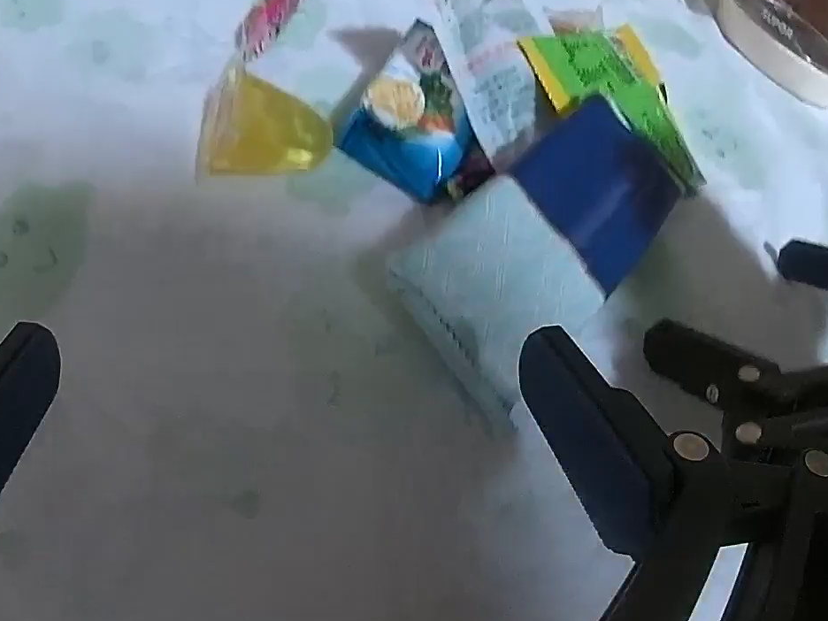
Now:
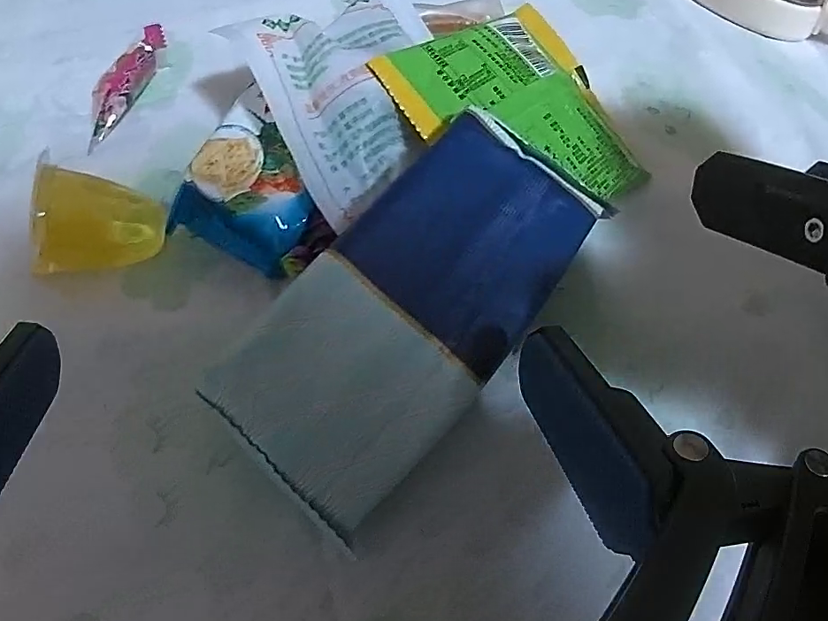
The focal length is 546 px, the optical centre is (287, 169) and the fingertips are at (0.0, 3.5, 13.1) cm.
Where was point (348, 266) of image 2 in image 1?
[521, 190]
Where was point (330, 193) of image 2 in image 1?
[483, 138]
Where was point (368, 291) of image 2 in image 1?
[535, 212]
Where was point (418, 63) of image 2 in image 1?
[554, 50]
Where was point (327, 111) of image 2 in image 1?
[481, 73]
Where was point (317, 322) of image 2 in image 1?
[495, 230]
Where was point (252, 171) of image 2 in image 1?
[417, 109]
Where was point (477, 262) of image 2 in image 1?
[607, 206]
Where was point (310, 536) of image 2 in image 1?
[467, 415]
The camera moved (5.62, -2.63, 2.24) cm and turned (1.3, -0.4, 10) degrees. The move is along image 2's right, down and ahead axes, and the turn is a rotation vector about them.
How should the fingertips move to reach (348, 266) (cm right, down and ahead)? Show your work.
Same point in image 1: (521, 190)
Lens distortion: too large to triangulate
Depth ≈ 13.0 cm
Right of the camera = (x − centre x) × depth / focal length = (348 − 287) × 13.0 / 546 = 1.5 cm
Down from the camera = (y − centre y) × depth / focal length = (266 − 169) × 13.0 / 546 = 2.3 cm
From the fingertips = (right, down, depth) − fingertips = (1.5, 2.3, 13.0) − (0.0, 3.5, 13.1) = (1.5, -1.2, -0.1) cm
Between the fingers? maybe
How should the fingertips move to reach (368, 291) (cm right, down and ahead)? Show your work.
Same point in image 1: (535, 212)
Lens distortion: too large to triangulate
Depth ≈ 12.8 cm
Right of the camera = (x − centre x) × depth / focal length = (368 − 287) × 12.8 / 546 = 1.9 cm
Down from the camera = (y − centre y) × depth / focal length = (291 − 169) × 12.8 / 546 = 2.9 cm
From the fingertips = (right, down, depth) − fingertips = (1.9, 2.9, 12.8) − (0.0, 3.5, 13.1) = (1.9, -0.6, -0.3) cm
Between the fingers? yes
